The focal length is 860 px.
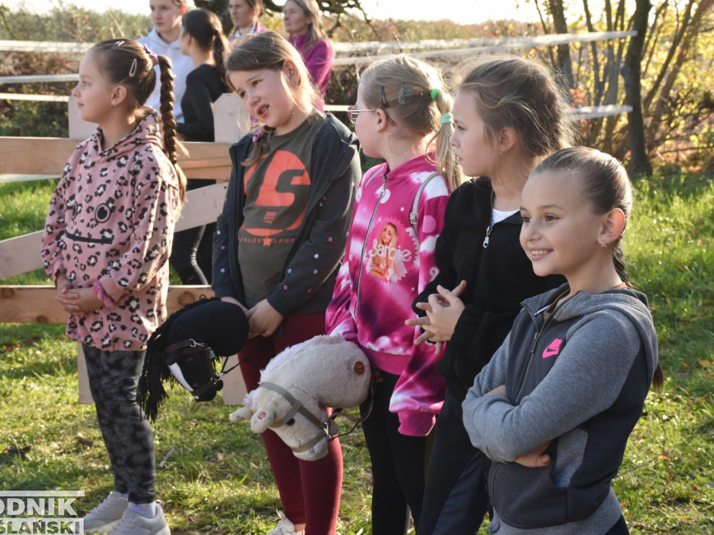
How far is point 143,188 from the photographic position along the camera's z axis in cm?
317

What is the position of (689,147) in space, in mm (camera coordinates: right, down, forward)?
(3833, -1381, 9988)

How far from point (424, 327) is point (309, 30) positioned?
4.10 meters

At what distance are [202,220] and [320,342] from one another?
211 centimetres

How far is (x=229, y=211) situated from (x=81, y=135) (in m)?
1.61

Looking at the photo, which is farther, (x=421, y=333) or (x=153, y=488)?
(x=153, y=488)

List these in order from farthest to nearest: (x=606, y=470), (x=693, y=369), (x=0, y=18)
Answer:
(x=0, y=18) → (x=693, y=369) → (x=606, y=470)

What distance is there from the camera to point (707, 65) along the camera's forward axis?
38.4 feet

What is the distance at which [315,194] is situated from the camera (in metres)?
2.97

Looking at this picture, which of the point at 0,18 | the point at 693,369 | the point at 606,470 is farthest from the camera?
the point at 0,18

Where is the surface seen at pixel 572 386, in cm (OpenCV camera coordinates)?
(44, 24, 176)

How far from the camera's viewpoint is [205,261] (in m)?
5.78

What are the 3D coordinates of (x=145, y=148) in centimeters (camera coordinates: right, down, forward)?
(-81, -45, 326)

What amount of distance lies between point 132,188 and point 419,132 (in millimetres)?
1152

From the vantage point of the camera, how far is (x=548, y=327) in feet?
6.35

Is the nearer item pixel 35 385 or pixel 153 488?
pixel 153 488

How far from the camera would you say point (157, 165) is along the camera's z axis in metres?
3.22

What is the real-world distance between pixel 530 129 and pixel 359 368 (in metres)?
0.87

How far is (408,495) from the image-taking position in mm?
2608

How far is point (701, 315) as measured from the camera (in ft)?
17.9

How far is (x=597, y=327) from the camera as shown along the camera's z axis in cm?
179

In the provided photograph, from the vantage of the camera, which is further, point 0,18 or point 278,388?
point 0,18

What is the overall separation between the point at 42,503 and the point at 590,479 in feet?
8.85
